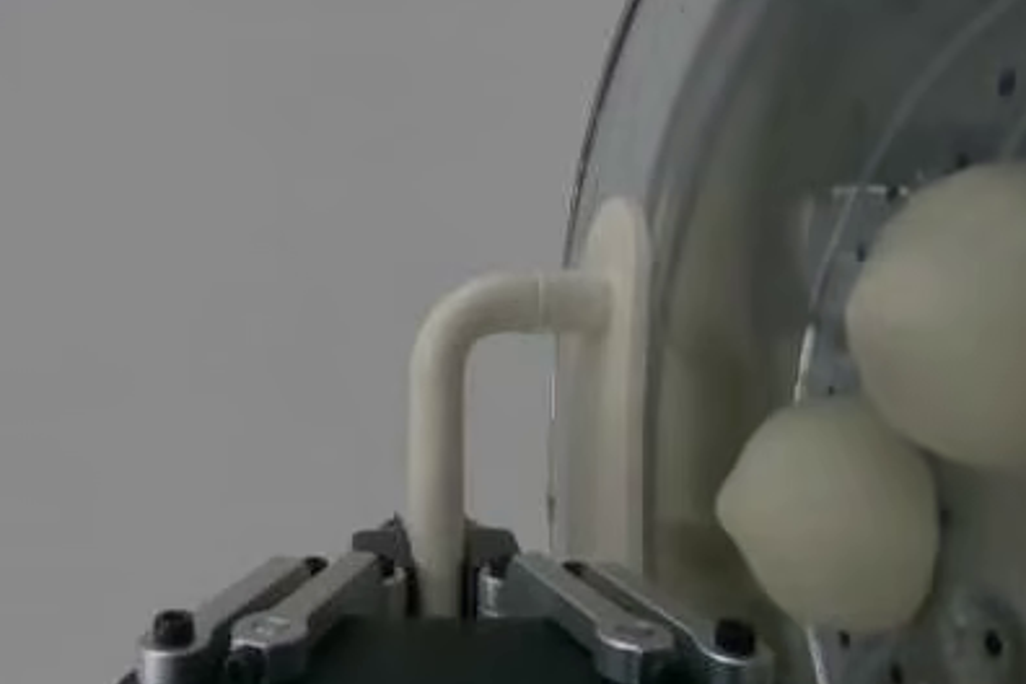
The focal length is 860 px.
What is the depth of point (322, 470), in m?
0.548
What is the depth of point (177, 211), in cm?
55.0
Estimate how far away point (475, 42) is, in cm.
55.9
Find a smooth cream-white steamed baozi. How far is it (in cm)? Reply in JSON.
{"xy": [1009, 314], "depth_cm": 19.1}
